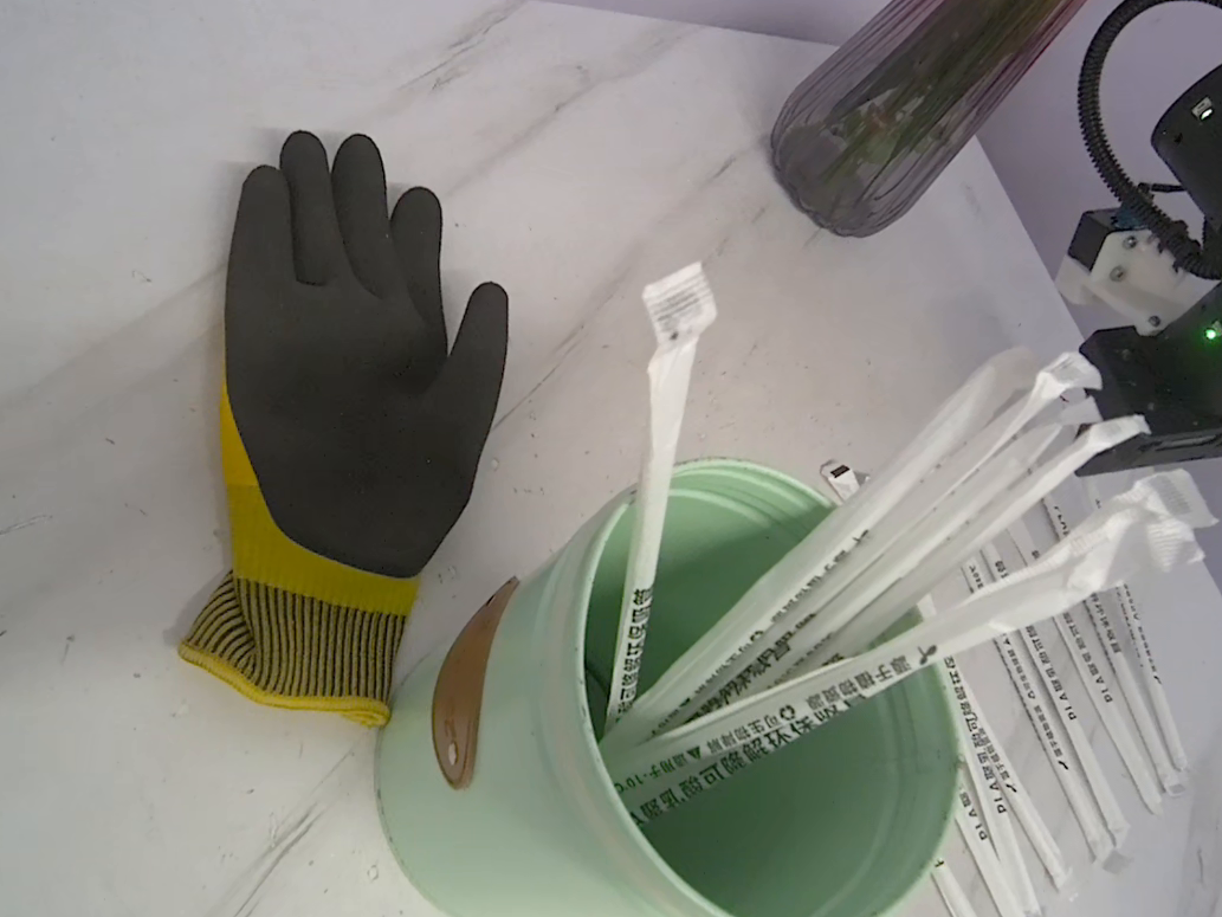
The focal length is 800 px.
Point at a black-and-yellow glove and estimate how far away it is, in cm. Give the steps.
Pixel: (360, 405)
Edges: (317, 709), (384, 168)
Size in the image = sqrt((384 - 317)**2 + (709 - 168)**2) = 545 px
Real size ~ 22.6 cm
Depth = focal length * real size / size in the image = 800 * 22.6 / 545 = 33.2 cm
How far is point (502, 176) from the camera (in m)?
0.421
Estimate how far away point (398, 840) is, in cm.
27.8
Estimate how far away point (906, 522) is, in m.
0.195
